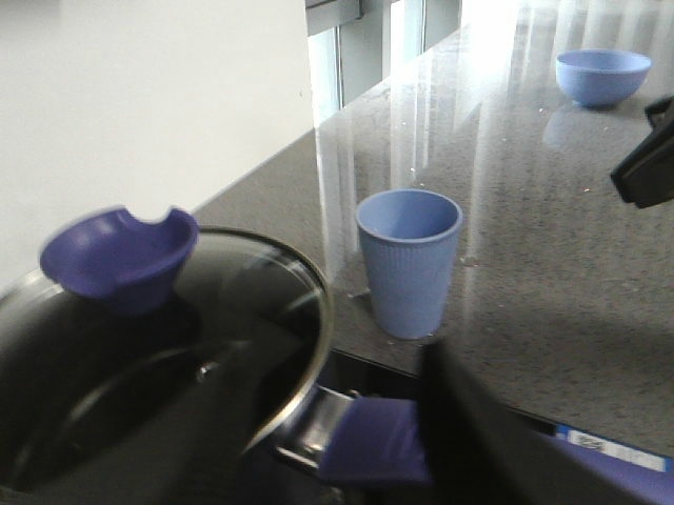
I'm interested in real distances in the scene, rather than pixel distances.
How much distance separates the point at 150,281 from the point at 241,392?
0.448 ft

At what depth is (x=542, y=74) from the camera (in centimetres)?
104.6

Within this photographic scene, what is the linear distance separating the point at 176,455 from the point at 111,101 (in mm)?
490

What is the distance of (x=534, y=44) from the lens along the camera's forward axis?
4.112ft

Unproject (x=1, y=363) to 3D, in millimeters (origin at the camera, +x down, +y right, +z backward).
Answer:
(60, -154, -240)

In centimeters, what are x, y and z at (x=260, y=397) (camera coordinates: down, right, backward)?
(6.6, -3.1, -20.7)

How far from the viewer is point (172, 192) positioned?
601 mm

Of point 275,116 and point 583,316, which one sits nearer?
point 583,316

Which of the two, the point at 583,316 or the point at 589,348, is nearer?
the point at 589,348

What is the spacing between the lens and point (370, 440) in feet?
0.64

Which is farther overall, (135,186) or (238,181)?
(238,181)

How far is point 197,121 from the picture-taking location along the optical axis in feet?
2.02

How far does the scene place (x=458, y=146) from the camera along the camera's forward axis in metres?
0.77

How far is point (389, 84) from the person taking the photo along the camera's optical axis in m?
1.06

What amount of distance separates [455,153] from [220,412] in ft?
2.29

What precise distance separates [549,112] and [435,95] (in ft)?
0.70

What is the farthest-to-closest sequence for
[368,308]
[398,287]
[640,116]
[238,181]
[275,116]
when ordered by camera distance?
[640,116] > [275,116] > [238,181] > [368,308] > [398,287]

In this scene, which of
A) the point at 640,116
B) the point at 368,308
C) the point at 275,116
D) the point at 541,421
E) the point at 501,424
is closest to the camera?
the point at 501,424

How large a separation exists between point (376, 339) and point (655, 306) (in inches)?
9.57

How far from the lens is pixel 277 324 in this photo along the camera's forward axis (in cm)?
24.7

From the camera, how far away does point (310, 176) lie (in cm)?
71.1

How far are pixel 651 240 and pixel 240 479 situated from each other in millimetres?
505

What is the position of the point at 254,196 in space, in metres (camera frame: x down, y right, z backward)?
(-0.046, -0.108, -0.669)
